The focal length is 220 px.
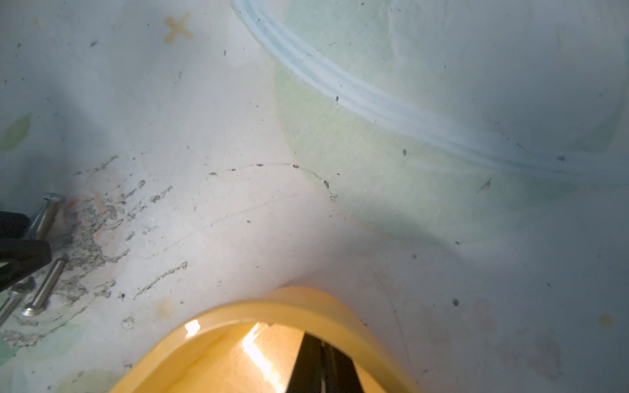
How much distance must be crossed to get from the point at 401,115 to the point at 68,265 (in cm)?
23.1

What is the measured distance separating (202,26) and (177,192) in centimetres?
10.6

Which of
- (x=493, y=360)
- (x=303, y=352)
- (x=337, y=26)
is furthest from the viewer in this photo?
(x=337, y=26)

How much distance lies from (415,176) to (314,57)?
0.093 meters

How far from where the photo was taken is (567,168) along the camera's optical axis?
0.392ft

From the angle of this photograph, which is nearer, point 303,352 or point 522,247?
point 303,352

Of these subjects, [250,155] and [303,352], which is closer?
[303,352]

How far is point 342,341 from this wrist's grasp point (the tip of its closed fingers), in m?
0.018

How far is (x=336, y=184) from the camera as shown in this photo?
0.431 feet

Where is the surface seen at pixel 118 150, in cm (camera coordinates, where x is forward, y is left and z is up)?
(14.8, 13.4, 3.3)

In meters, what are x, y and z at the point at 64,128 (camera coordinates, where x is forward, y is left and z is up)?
(0.154, 0.177, 0.049)

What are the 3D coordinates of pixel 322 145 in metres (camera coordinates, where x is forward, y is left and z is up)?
(0.134, -0.003, 0.033)

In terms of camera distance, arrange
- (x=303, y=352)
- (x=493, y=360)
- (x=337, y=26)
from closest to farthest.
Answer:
(x=303, y=352), (x=493, y=360), (x=337, y=26)

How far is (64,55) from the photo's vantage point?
159 mm

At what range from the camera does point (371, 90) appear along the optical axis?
134 millimetres

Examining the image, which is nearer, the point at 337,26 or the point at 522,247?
the point at 522,247

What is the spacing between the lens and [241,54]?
14.5 cm

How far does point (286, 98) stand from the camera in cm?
13.9

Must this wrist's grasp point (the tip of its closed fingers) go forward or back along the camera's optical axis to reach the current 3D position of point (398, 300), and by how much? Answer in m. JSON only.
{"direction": "forward", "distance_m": 0.028}

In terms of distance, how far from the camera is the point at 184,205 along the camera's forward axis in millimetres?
140

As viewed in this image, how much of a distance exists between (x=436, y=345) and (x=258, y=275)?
10.5 cm

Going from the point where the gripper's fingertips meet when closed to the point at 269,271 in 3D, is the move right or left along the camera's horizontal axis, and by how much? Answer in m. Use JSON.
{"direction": "left", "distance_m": 0.030}

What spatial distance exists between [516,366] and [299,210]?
138 millimetres

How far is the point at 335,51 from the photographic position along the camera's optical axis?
0.453ft

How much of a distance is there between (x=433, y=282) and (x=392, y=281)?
0.87 inches

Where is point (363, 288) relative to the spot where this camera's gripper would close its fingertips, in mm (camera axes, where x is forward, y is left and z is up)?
(30, -25, 6)

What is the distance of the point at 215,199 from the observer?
138mm
